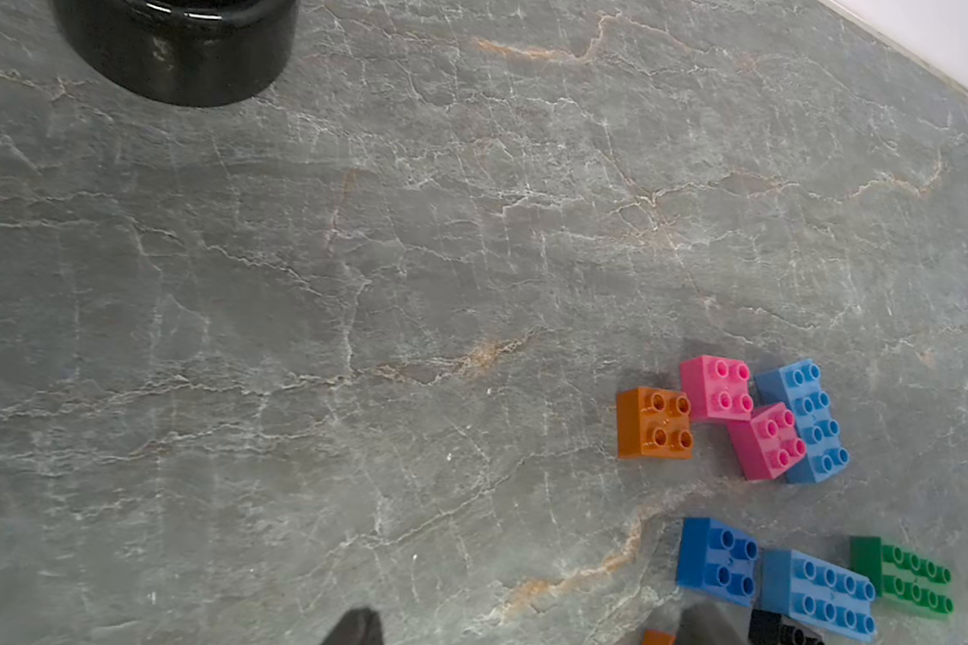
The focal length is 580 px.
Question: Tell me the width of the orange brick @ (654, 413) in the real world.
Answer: ~3.7 cm

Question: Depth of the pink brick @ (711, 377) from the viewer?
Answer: ~31.6 cm

